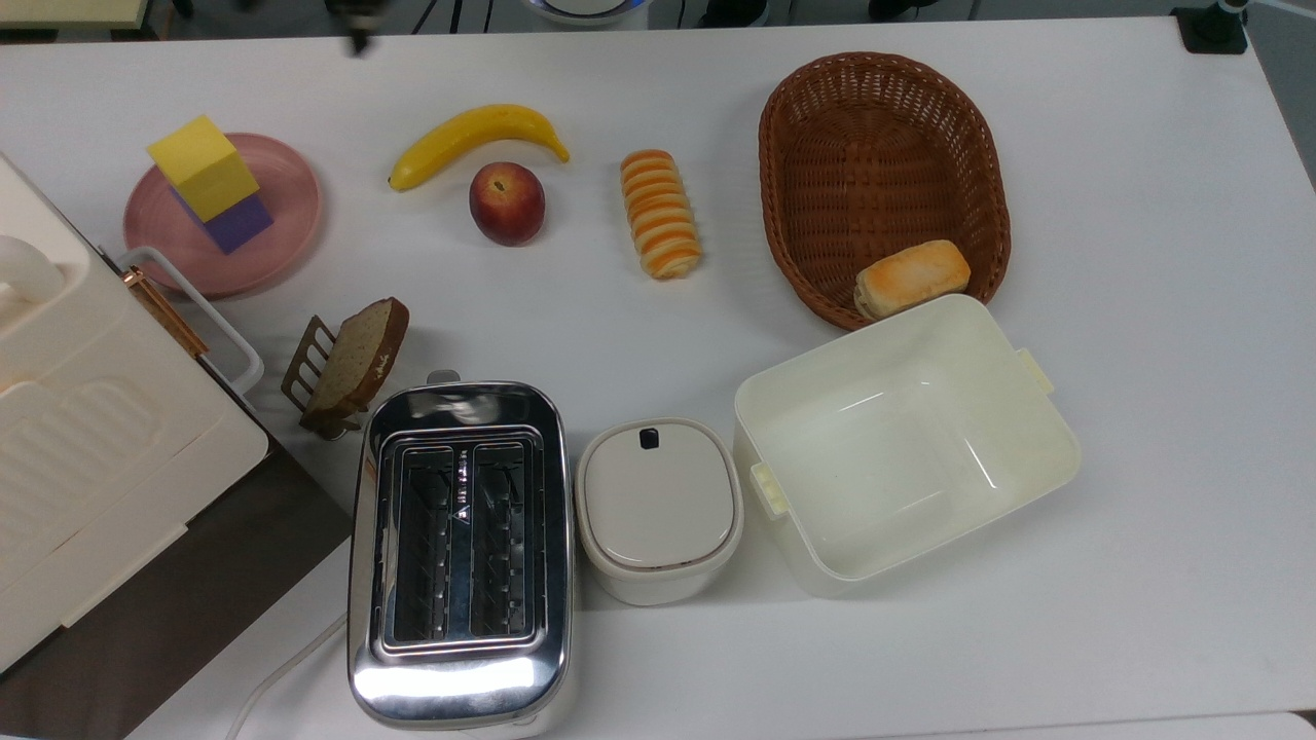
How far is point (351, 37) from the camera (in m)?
0.611
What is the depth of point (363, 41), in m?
0.614
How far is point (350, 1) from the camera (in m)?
0.584
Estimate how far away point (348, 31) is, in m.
0.606
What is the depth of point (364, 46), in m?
0.617
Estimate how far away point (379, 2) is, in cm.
58.2
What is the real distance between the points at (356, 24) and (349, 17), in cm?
0.6
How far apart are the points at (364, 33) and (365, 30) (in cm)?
0.2
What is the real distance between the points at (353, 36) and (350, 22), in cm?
1.1
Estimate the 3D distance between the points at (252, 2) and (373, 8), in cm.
12.7
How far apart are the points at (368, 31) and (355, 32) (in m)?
0.009
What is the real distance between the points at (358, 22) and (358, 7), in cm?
1.2
